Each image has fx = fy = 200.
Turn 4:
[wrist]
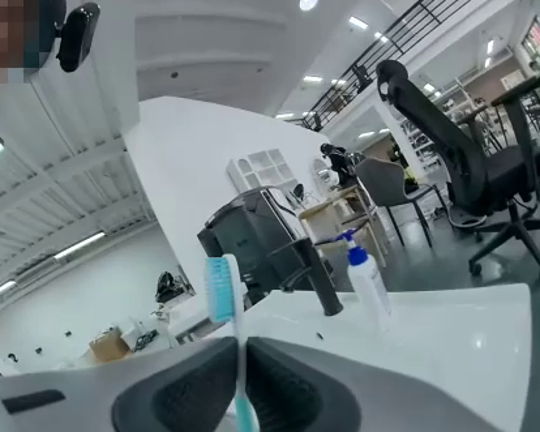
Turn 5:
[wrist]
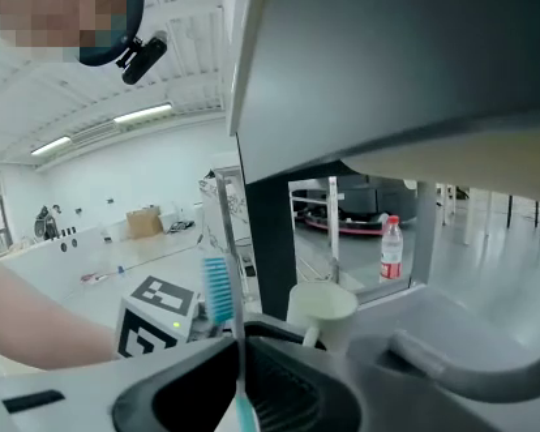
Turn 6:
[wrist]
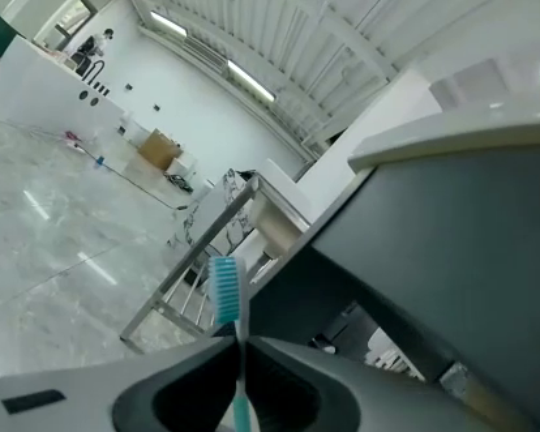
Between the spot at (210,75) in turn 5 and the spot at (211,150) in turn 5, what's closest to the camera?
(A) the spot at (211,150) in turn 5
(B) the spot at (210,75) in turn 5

B

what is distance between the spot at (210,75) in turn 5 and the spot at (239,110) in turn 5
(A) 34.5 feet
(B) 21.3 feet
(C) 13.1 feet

C

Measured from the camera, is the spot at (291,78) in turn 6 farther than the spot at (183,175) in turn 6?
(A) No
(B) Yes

A

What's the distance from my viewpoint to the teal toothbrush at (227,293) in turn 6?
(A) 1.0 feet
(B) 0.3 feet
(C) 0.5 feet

B

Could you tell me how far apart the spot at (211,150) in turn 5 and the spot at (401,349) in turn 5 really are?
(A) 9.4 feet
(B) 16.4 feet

B

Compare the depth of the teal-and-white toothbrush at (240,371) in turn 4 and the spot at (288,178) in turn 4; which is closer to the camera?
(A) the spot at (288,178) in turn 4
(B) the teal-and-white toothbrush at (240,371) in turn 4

B

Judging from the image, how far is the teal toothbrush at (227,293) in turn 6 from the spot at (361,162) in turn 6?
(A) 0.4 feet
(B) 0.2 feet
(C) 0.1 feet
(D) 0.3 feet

A

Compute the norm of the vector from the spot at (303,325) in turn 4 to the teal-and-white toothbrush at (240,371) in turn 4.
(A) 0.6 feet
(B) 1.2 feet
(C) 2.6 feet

B

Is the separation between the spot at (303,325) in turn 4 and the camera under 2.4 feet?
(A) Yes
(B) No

A

